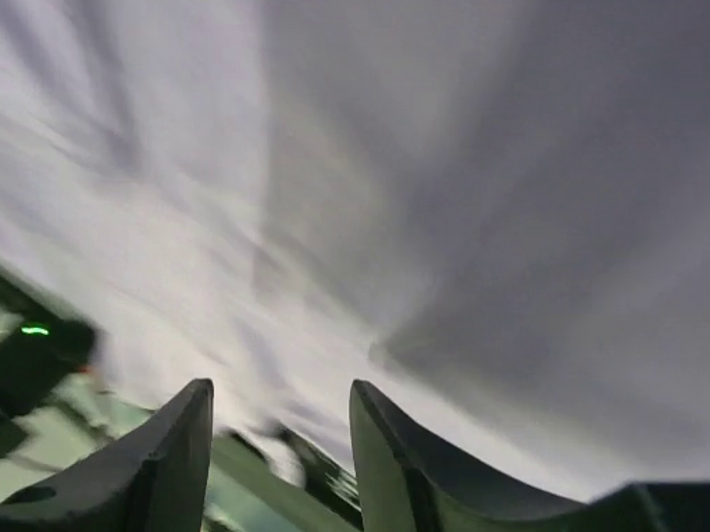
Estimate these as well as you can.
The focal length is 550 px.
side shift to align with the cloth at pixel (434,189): Right by 1.1 inches
